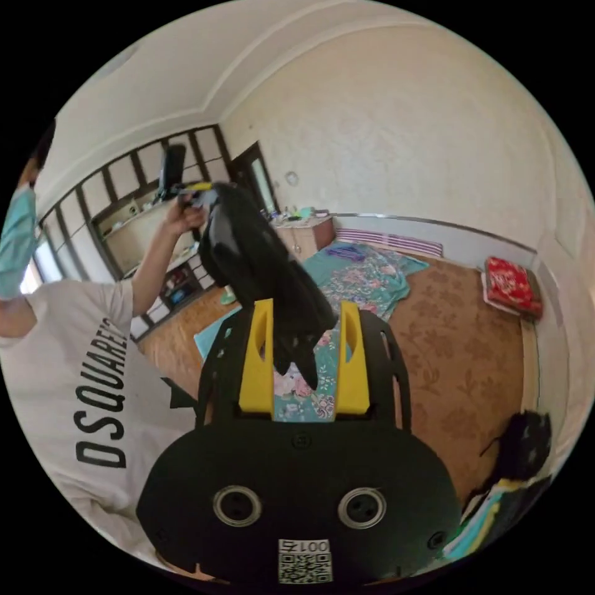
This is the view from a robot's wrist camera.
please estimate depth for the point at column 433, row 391 roughly 58.0 centimetres
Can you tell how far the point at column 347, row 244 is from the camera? roughly 195.7 centimetres
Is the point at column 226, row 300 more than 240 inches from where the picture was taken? no
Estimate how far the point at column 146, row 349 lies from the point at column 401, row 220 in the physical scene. roughly 408.8 centimetres
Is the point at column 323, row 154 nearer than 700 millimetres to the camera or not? no
